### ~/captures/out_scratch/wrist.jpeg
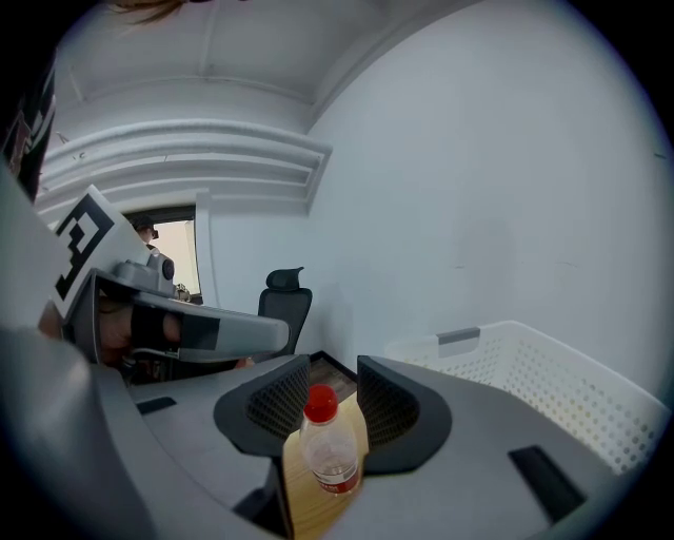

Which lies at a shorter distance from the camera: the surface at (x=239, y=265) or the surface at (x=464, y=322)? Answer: the surface at (x=464, y=322)
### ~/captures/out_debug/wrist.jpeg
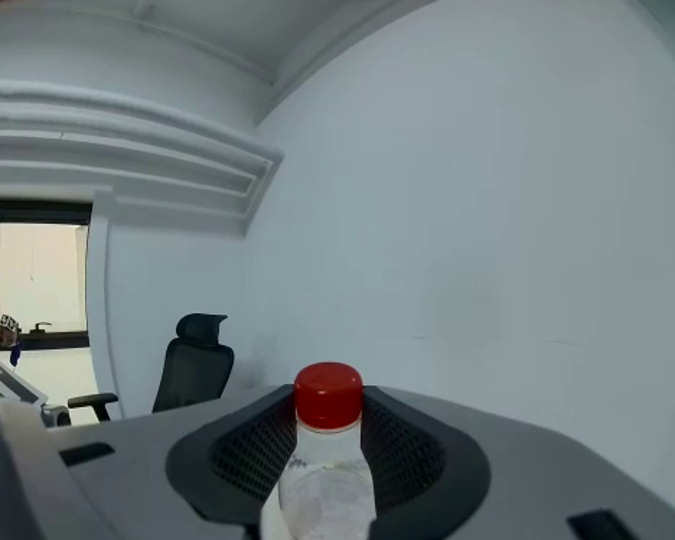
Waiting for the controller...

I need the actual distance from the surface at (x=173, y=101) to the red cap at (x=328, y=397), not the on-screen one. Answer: 75.1 inches
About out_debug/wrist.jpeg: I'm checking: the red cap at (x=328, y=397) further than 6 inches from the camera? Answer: no
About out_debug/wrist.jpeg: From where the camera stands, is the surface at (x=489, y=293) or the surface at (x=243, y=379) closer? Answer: the surface at (x=489, y=293)
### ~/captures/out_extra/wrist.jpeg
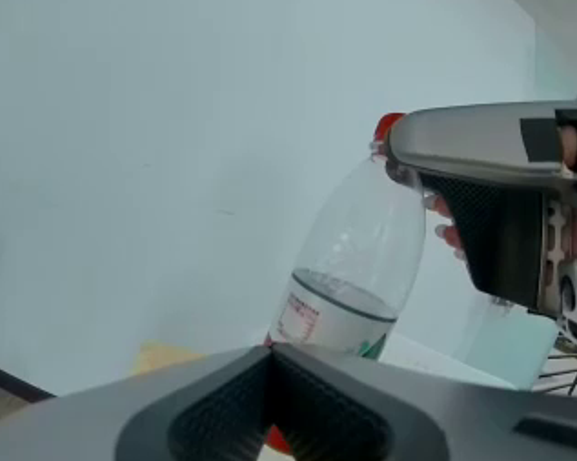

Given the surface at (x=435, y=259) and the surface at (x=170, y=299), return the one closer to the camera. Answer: the surface at (x=170, y=299)
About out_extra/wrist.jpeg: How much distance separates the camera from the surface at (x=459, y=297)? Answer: 42.8 inches
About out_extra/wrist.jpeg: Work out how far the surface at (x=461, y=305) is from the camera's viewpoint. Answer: 43.2 inches
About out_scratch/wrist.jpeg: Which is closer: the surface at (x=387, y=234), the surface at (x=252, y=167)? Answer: the surface at (x=387, y=234)
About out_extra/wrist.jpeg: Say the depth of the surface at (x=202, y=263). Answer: 32.2 inches
